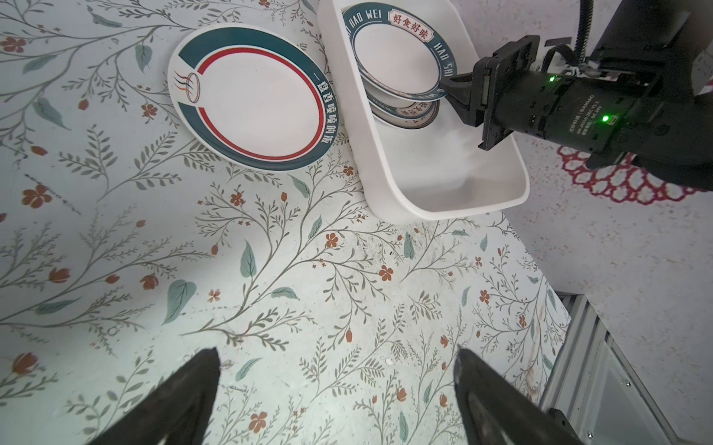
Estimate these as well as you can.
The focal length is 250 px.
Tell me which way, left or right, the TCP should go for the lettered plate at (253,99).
left
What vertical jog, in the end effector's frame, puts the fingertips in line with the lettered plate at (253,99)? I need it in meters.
up 0.075 meters
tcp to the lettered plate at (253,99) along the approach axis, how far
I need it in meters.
0.249 meters
